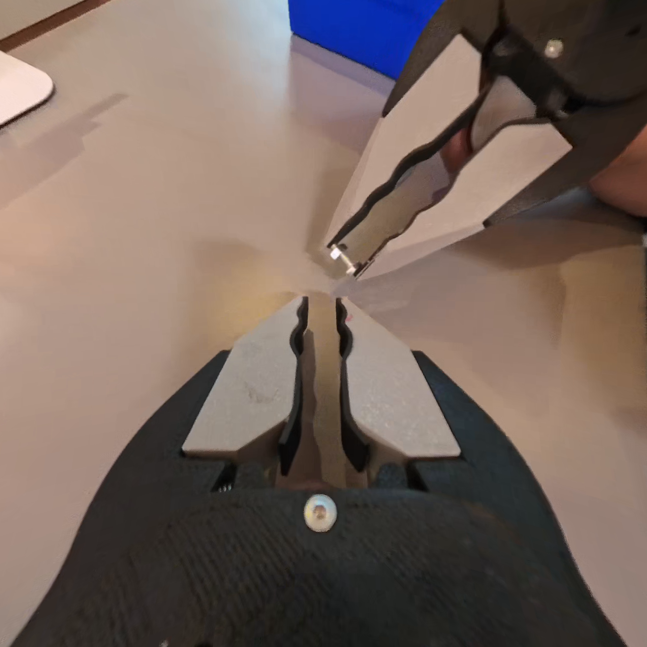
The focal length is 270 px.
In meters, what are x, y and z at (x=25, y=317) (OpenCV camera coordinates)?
(-0.173, -0.003, 0.157)

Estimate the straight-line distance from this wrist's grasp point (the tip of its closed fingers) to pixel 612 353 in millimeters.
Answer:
207

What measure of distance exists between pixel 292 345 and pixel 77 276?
0.164 metres

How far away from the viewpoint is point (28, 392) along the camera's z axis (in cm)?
14.2

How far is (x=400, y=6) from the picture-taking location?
240mm

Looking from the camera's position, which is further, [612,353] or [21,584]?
[612,353]

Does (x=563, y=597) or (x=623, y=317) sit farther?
(x=623, y=317)

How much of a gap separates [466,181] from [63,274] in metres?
0.234

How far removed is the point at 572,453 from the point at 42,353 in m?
0.308

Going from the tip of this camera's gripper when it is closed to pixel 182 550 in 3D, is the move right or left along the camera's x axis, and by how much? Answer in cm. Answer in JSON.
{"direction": "left", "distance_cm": 2.3}

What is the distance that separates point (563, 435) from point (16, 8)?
0.601 m

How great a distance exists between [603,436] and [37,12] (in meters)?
0.604

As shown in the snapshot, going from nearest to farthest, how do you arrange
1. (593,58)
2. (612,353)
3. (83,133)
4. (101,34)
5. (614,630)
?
(614,630) < (593,58) < (612,353) < (83,133) < (101,34)

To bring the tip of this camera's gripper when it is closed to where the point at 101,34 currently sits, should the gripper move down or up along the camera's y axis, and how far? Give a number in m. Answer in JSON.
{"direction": "up", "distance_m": 0.273}

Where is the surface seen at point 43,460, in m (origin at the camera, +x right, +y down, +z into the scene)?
(-0.136, 0.067, 0.132)

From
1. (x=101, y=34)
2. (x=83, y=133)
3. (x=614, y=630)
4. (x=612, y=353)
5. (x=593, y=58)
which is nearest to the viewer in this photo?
(x=614, y=630)

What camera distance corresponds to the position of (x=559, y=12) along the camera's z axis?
10.0 centimetres

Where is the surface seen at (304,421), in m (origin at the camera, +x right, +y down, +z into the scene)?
(-0.011, 0.054, 0.151)

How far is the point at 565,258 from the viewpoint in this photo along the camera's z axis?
0.218 m

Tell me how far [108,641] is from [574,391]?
0.772ft

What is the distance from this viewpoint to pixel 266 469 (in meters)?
0.072

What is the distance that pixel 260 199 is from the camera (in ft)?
0.688

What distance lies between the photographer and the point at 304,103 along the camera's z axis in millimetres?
260

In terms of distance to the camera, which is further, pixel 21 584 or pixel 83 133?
pixel 83 133

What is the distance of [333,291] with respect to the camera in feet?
0.607

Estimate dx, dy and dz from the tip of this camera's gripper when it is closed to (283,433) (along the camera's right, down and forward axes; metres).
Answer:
(-0.010, 0.043, -0.083)

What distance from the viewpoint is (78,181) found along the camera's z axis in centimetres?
19.8
